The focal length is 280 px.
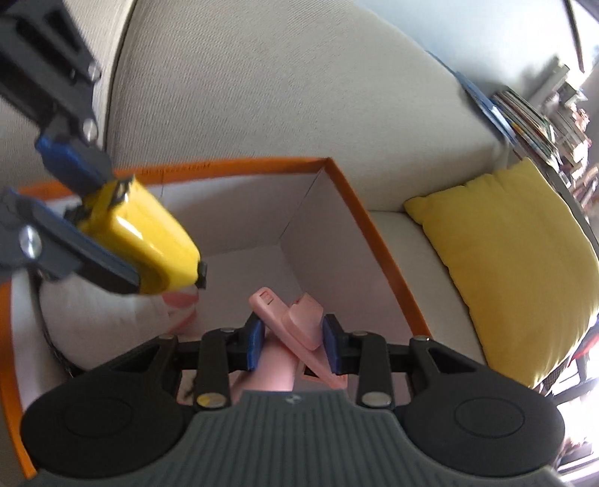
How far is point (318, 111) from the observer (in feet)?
1.093

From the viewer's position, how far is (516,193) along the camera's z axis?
0.464m

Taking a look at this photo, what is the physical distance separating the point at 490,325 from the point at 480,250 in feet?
0.461

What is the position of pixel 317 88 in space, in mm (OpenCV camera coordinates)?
(30, -206, 306)

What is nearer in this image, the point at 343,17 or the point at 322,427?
the point at 322,427

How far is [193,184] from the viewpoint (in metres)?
0.215

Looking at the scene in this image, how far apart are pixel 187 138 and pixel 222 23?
0.431 ft

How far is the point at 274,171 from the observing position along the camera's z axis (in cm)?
24.7

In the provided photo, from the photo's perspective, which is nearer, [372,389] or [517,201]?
[372,389]

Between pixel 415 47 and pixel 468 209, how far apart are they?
1.066ft

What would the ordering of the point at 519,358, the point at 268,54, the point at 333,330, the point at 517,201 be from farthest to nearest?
the point at 517,201, the point at 519,358, the point at 268,54, the point at 333,330

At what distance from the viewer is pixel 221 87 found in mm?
250

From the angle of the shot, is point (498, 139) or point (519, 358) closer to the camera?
point (519, 358)

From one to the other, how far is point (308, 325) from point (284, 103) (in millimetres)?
278

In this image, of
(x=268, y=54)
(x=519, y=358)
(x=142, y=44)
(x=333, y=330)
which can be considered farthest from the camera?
(x=519, y=358)

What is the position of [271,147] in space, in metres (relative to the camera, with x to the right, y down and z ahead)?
(-0.028, -0.137, 0.344)

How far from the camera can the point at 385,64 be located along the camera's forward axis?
1.051 feet

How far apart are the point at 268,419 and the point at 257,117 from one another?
1.047 ft

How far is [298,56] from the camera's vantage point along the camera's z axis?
0.262 m

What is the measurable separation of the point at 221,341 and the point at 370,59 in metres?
0.388

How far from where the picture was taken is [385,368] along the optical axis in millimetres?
71

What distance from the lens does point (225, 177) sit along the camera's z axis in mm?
227

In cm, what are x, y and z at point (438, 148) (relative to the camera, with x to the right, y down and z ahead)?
(29.5, -21.6, 48.7)
